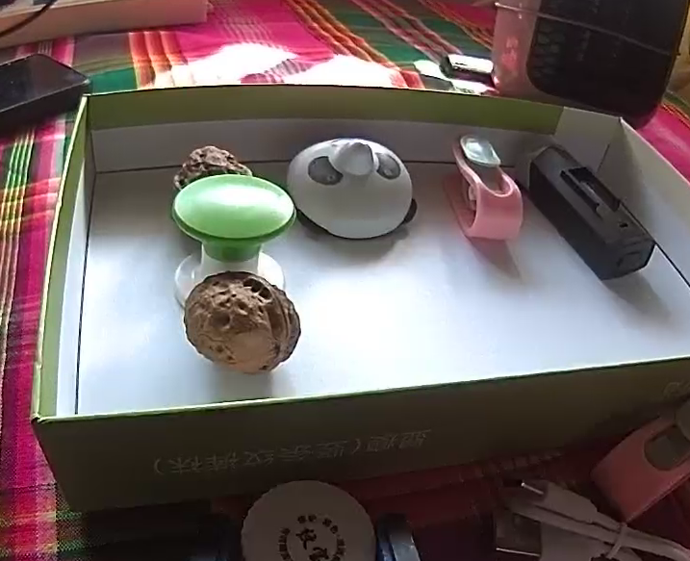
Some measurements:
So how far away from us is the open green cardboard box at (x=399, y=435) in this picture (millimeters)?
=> The z-distance from the camera to the open green cardboard box at (x=399, y=435) is 123 millimeters.
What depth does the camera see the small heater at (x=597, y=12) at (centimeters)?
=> Relative to the camera, the small heater at (x=597, y=12) sits at a depth of 29.2 centimeters.
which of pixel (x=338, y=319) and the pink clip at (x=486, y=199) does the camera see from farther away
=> Comparing the pink clip at (x=486, y=199) and pixel (x=338, y=319), the more distant object is the pink clip at (x=486, y=199).
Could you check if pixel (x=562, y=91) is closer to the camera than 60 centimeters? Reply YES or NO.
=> YES
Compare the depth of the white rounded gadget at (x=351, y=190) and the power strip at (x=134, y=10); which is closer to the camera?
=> For the white rounded gadget at (x=351, y=190) versus the power strip at (x=134, y=10), closer to the camera is the white rounded gadget.
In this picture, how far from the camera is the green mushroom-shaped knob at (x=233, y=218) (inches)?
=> From where the picture was taken, the green mushroom-shaped knob at (x=233, y=218) is about 6.0 inches away.
